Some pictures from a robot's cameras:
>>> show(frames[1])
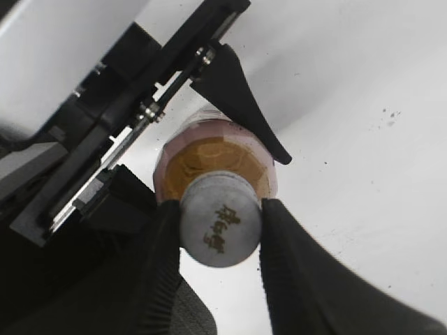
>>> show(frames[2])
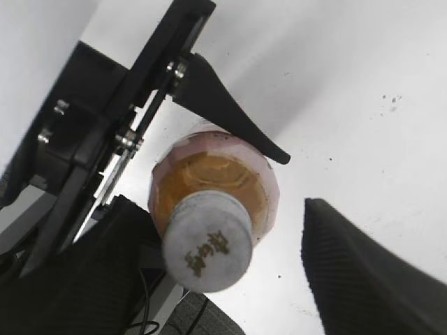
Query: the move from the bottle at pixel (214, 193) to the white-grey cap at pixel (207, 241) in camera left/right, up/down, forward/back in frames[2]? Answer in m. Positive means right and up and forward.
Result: -0.002, -0.013, -0.014
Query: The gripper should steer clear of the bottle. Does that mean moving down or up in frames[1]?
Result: down
